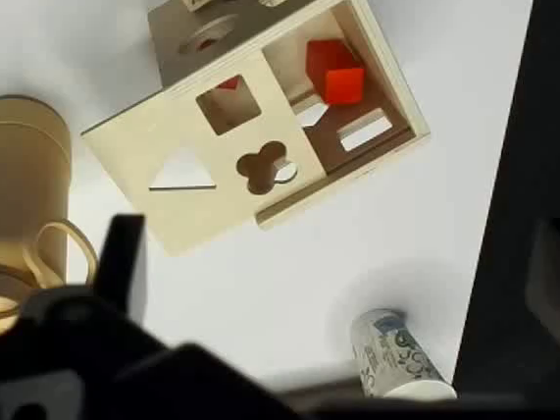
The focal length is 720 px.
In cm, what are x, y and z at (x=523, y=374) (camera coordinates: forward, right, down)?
(224.0, 70.1, 47.5)

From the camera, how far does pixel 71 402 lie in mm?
114

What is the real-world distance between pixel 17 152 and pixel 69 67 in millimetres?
99

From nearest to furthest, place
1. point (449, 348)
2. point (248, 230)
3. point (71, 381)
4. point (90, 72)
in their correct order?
point (71, 381) → point (90, 72) → point (248, 230) → point (449, 348)

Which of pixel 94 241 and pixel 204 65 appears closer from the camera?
pixel 204 65

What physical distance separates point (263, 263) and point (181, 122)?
0.286 metres

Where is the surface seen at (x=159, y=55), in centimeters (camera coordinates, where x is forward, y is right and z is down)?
(49.3, -8.5, -10.8)

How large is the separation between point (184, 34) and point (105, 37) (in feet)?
0.320

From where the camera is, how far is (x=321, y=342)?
82.8 centimetres

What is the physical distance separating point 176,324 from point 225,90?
333mm

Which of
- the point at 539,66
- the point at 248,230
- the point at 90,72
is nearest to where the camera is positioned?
the point at 90,72

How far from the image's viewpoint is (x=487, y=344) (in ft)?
6.993

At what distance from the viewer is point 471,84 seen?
2.191ft

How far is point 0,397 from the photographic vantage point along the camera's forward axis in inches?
4.28

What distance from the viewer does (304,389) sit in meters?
0.867

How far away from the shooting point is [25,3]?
0.529m

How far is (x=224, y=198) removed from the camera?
0.524 meters

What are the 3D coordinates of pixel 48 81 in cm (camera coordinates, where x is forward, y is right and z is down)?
(57.1, -19.1, -10.5)

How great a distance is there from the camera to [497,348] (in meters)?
2.151

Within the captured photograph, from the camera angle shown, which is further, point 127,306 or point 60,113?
point 60,113

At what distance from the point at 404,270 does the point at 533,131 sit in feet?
3.528

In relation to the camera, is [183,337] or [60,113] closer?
[60,113]

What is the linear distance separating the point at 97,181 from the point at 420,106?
0.301m
